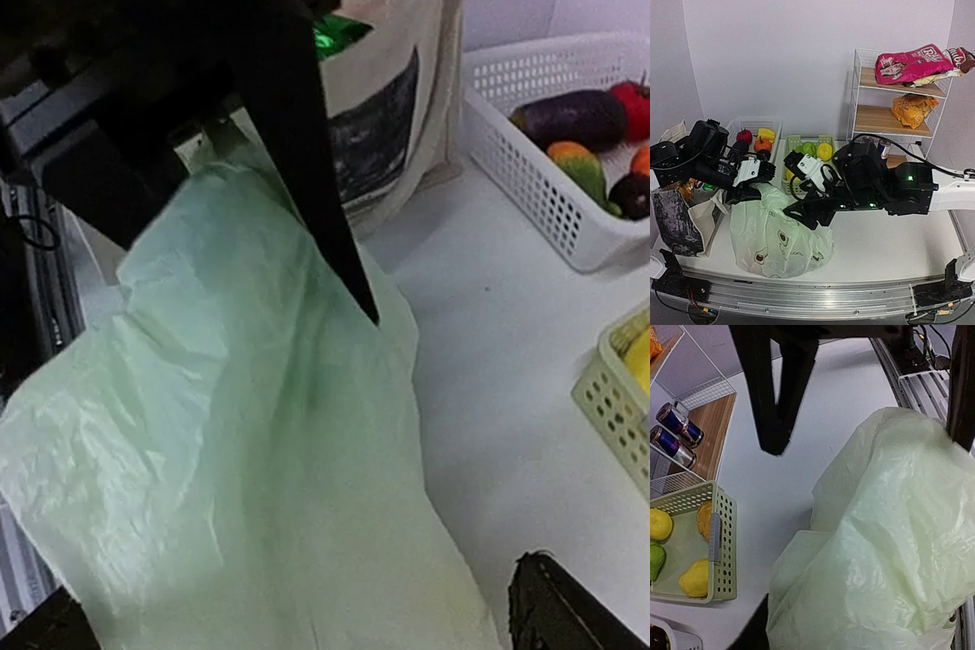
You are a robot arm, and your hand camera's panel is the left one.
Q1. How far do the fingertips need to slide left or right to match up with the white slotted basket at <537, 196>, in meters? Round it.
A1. 0.20 meters right

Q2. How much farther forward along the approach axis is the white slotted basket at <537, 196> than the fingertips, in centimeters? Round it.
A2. 40 centimeters

